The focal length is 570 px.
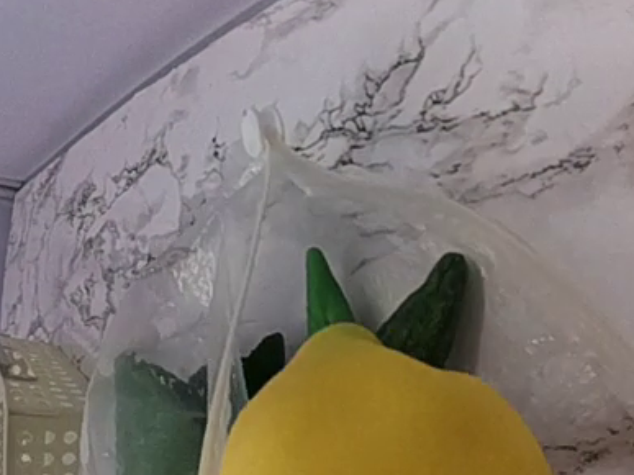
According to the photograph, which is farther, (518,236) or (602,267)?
(518,236)

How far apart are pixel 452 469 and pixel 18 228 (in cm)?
79.6

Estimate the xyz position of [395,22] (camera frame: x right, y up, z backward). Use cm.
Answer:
(3.1, 8.8, -21.9)

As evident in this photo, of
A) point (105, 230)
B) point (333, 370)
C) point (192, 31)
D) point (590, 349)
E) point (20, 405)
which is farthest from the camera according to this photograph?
point (105, 230)

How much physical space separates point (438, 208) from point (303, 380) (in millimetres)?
106

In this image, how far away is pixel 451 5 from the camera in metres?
0.20

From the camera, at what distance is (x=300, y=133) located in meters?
0.25

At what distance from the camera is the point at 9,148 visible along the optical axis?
2.234 ft

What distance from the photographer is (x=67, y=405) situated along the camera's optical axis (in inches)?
12.96

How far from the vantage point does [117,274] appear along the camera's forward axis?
1.286 ft

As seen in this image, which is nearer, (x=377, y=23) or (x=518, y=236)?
(x=518, y=236)

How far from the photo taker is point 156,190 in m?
0.36

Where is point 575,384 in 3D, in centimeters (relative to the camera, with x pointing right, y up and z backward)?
(7.0, -3.9, -13.8)

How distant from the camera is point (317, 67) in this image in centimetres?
25.2

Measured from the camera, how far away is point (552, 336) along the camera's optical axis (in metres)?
0.15

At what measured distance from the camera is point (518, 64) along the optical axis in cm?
17.1

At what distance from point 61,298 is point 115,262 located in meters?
0.15

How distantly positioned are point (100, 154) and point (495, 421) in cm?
45.8

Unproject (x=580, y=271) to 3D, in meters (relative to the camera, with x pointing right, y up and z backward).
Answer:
(0.072, -0.009, -0.144)

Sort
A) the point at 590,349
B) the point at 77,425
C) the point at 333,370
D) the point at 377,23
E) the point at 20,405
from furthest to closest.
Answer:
the point at 77,425
the point at 20,405
the point at 377,23
the point at 590,349
the point at 333,370

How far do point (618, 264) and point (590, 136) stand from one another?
3.9 cm
